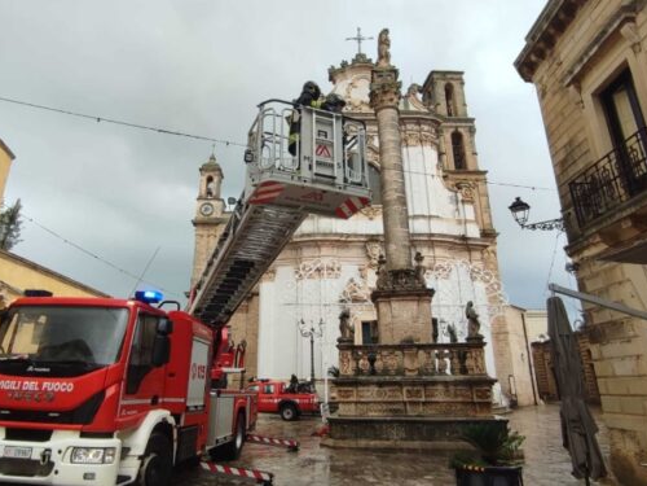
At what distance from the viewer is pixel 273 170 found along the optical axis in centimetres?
626

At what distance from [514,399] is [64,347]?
1009 inches

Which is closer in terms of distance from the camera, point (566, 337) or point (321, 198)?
point (566, 337)

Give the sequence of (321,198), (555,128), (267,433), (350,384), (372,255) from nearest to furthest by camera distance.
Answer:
(321,198)
(555,128)
(350,384)
(267,433)
(372,255)

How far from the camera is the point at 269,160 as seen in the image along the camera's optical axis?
6.47 meters

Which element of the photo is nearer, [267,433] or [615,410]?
[615,410]

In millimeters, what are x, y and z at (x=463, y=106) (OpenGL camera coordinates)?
(10345, 10091, -33912)

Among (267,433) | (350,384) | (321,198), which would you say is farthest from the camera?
(267,433)

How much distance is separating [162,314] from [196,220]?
24.3 m

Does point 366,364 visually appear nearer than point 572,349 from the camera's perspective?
No

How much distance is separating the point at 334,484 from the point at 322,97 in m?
6.75

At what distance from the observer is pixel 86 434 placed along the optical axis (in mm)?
4803

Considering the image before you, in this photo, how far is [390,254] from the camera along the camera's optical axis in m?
14.5

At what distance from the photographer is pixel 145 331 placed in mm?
5845

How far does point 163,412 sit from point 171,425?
0.41 metres

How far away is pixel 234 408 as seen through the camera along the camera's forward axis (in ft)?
32.8

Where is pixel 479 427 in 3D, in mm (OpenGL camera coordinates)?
(2232, -2643, -6598)

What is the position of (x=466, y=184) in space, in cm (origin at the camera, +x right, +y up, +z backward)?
(944, 388, -3041)

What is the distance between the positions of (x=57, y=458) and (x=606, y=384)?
8486mm

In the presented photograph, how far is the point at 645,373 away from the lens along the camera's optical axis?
720 cm

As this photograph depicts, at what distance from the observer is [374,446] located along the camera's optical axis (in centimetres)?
1126

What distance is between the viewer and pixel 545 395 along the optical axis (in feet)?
99.6

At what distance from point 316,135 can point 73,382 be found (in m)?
4.66
